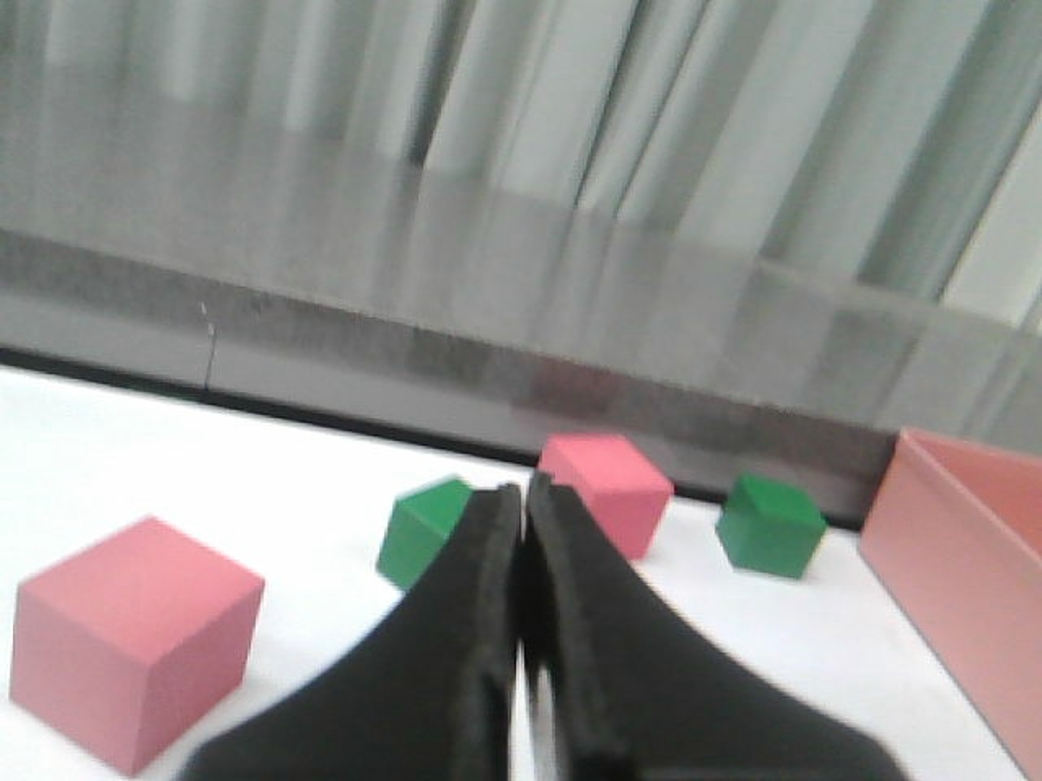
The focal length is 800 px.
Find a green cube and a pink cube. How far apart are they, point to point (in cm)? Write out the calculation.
Green cube: at (772, 524), depth ~ 52.1 cm
Pink cube: at (135, 630), depth ~ 28.2 cm
Gap across the image ~ 29.8 cm
Depth gap = 52.1 - 28.2 = 23.9 cm
Total distance = sqrt(gap across the image**2 + depth gap**2) = sqrt(29.8**2 + 23.9**2) = 38.2 cm
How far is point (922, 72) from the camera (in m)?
1.138
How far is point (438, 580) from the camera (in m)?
0.091
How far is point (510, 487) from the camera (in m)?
0.122
